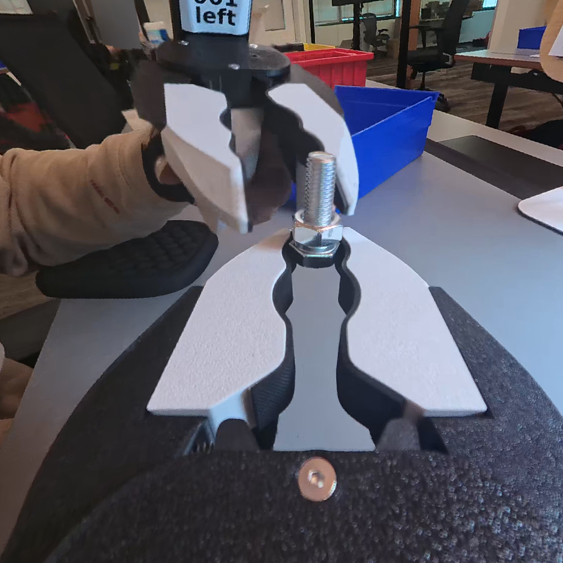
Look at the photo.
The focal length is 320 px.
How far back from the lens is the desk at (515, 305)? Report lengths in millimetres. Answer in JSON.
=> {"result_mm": 265}
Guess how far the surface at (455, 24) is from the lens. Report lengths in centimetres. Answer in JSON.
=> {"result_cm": 284}
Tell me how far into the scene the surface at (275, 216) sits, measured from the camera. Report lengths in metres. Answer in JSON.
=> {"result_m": 0.44}
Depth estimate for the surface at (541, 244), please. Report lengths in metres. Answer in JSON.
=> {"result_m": 0.32}
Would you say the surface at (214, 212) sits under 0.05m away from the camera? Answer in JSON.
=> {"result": false}
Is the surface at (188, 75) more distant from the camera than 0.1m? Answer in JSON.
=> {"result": true}
